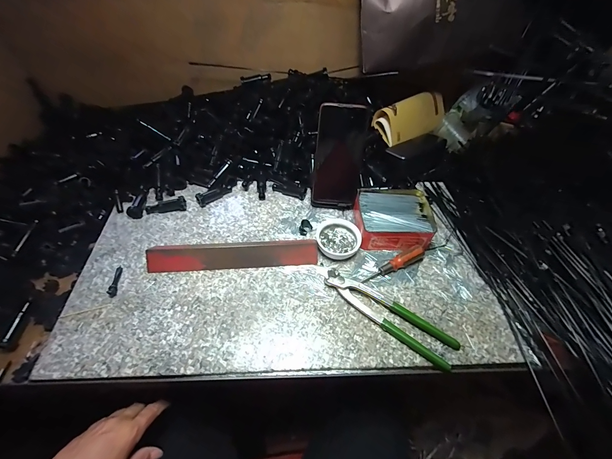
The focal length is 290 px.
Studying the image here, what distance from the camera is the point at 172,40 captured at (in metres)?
0.68

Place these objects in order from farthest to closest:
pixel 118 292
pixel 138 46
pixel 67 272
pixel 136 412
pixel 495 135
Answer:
pixel 138 46, pixel 495 135, pixel 67 272, pixel 118 292, pixel 136 412

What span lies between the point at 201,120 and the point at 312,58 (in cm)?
29.9

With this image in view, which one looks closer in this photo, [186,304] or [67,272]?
[186,304]

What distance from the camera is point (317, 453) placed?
1.632 ft

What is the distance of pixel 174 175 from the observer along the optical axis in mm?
555

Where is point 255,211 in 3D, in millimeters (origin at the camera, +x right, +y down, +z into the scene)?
(-95, -34, 544)

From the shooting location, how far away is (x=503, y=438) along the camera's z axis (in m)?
0.71

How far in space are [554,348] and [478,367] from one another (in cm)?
11.6

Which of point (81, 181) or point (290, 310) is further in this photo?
point (81, 181)

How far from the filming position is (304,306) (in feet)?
1.41

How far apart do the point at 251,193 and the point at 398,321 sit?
13.72 inches

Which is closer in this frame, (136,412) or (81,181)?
(136,412)

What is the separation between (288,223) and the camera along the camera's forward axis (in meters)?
0.53

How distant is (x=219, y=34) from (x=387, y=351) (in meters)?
0.73

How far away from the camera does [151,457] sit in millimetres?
375

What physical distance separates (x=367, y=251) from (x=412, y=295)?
99mm

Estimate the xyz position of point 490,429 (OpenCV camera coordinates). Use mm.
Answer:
(447, 485, 717)

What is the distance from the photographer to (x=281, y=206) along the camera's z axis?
1.820ft

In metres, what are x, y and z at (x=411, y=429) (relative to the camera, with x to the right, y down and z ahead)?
(0.297, 0.565, 0.830)

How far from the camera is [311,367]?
0.38 metres

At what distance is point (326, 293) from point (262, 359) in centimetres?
12.8

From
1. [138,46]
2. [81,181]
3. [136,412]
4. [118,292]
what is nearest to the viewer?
[136,412]
